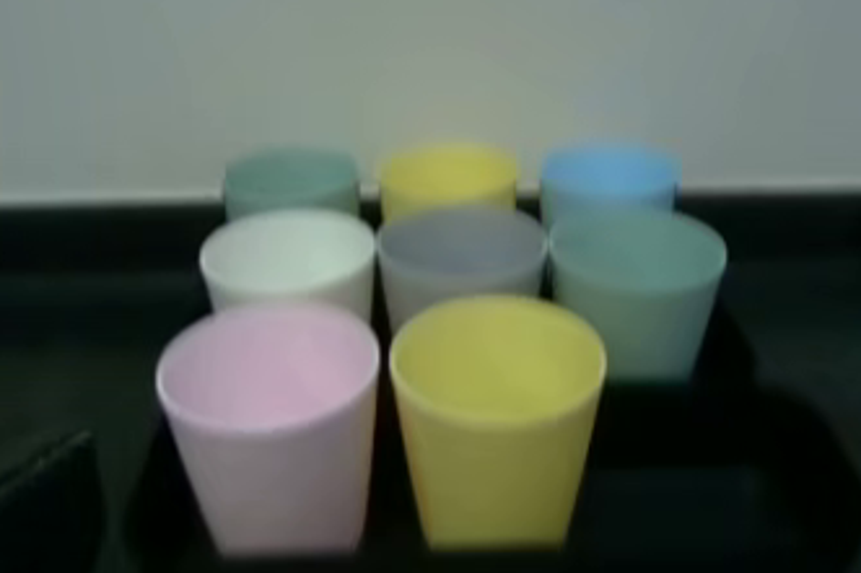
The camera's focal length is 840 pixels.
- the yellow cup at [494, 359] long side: 8.9 cm
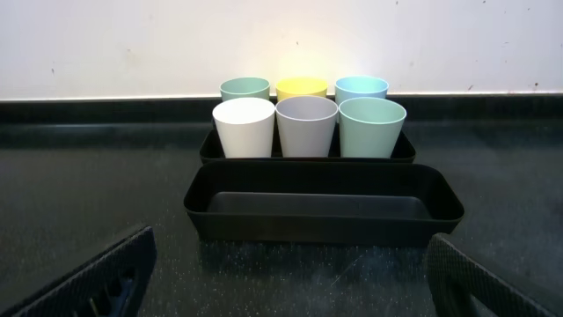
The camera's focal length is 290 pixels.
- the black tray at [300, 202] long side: 26.1 cm
